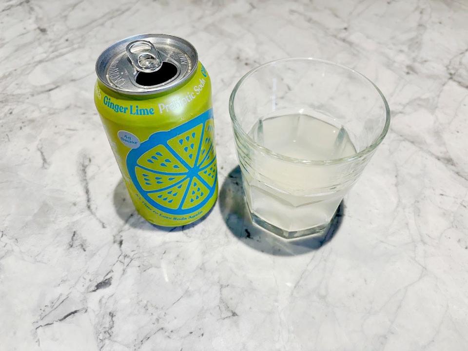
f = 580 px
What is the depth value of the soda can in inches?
12.7 inches
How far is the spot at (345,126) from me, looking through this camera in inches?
16.1 inches
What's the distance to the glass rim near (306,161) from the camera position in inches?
12.9 inches
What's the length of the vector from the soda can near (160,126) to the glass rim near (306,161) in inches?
3.3 inches
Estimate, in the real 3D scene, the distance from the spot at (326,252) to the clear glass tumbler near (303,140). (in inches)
3.1 inches
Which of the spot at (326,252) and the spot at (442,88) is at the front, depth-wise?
the spot at (326,252)
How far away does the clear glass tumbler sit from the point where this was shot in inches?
16.0 inches
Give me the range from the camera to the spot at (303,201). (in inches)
14.4 inches
